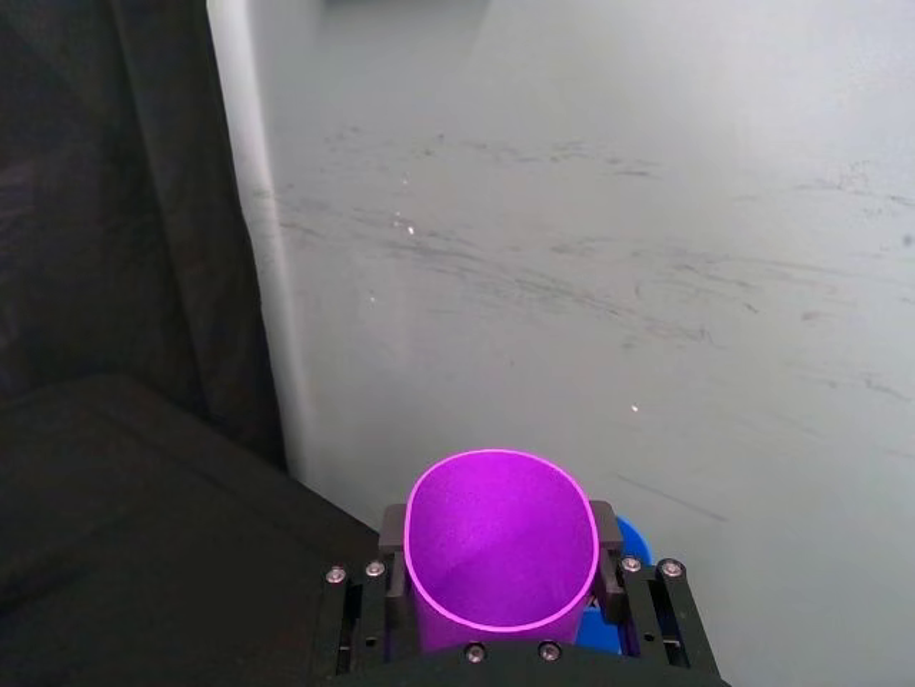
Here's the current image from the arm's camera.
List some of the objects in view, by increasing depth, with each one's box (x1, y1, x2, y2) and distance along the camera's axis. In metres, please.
black cloth: [0, 378, 377, 687], 0.469 m
black cloth: [0, 0, 285, 465], 0.725 m

